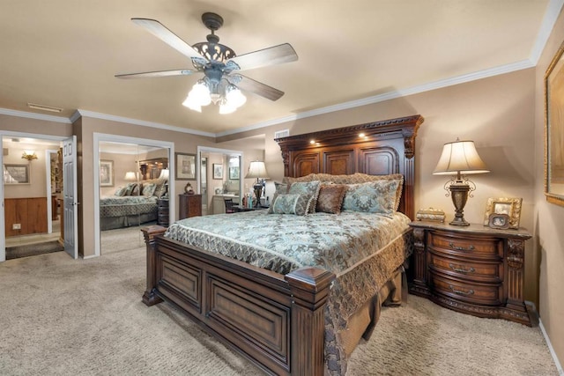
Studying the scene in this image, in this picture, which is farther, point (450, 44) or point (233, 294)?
point (450, 44)

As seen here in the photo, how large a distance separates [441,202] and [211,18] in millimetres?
2997

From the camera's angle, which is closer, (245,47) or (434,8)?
(434,8)

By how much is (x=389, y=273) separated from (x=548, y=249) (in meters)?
1.22

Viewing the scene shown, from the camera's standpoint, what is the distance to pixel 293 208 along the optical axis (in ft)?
9.46

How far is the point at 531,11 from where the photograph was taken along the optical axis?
1.76 meters

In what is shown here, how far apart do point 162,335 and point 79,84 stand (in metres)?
2.99

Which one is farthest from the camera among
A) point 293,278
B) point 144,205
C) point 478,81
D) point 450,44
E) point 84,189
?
point 144,205

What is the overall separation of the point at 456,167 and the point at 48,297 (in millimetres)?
4413

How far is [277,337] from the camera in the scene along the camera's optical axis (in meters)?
1.42

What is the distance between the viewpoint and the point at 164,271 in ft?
7.90

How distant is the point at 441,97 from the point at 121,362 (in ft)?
12.9

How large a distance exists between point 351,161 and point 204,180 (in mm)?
4839

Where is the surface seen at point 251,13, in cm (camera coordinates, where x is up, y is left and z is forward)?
(123, 22, 177)

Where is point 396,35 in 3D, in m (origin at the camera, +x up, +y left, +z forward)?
(1.24, -0.93, 2.04)

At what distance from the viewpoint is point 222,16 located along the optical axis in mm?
1799

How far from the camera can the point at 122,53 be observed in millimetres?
2285

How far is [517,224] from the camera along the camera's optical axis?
236 cm

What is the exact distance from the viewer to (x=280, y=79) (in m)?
2.89

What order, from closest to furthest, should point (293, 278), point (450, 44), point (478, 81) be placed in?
point (293, 278)
point (450, 44)
point (478, 81)

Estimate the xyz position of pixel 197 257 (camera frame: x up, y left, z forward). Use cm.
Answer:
(-55, 67, 198)

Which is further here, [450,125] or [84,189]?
[84,189]

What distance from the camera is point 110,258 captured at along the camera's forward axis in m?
4.04
